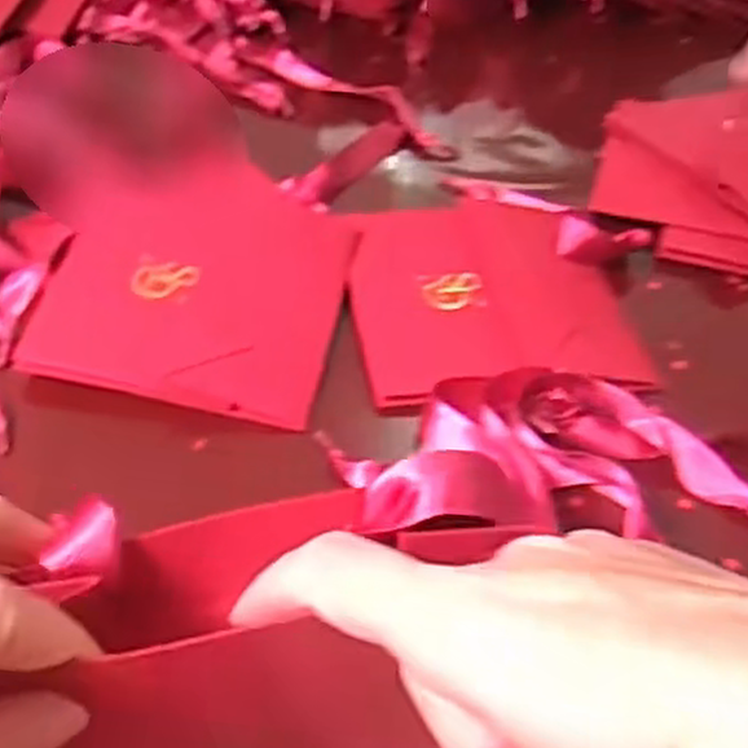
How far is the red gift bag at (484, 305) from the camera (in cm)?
50.0
